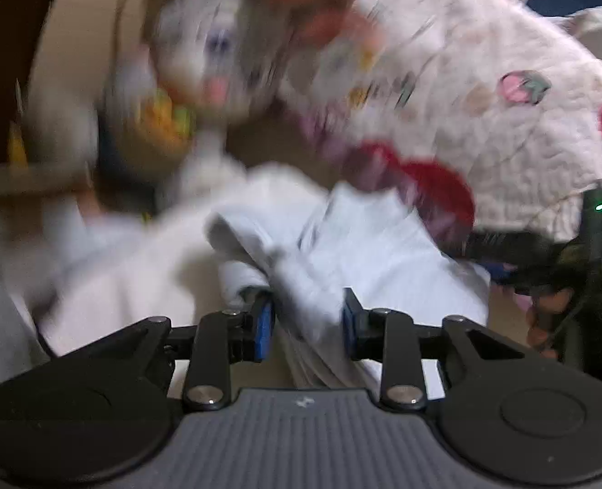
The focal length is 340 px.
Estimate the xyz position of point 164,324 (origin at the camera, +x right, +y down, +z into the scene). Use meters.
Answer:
(-0.040, 0.024, 0.094)

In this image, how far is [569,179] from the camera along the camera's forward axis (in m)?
0.35

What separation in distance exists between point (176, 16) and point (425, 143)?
0.37 m

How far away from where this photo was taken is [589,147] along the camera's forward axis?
1.086 feet

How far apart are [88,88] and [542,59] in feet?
2.27

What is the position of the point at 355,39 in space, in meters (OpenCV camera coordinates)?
(0.064, -0.237, 0.346)

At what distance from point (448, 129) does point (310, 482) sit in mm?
456

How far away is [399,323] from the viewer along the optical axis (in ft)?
0.32

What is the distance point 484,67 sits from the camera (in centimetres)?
37.8

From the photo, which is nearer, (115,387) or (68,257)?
(115,387)

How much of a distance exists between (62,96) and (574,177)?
0.64m

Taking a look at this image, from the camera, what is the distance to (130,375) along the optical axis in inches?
2.54

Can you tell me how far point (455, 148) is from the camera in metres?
0.41

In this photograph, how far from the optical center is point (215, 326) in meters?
0.09

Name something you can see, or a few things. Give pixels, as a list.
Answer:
- white garment (344, 245)

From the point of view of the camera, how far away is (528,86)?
1.173 feet

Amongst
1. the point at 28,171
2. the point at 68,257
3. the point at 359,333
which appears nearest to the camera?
the point at 359,333

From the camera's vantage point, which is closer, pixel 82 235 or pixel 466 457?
pixel 466 457
